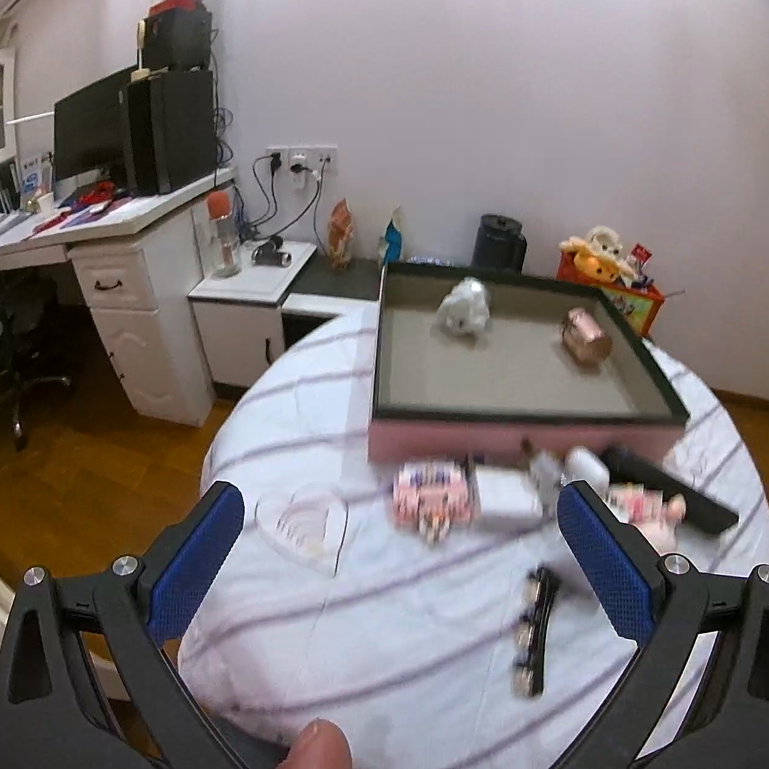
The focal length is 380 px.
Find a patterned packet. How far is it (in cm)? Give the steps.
Pixel: (435, 498)
Opposite edges: (392, 502), (476, 502)
Span in pixels = 476 − 392 = 84 px
Actual span ≈ 5.7 cm
Depth = focal length × actual span / span in pixels = 380 × 5.7 / 84 = 25.8 cm
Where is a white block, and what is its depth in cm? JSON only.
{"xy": [504, 493], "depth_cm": 24.7}
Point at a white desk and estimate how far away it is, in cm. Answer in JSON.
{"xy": [118, 259], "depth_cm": 73.7}
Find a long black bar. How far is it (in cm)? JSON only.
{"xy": [671, 487], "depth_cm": 23.4}
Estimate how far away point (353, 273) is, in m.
1.17
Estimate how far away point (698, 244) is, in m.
1.03
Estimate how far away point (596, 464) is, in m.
0.25
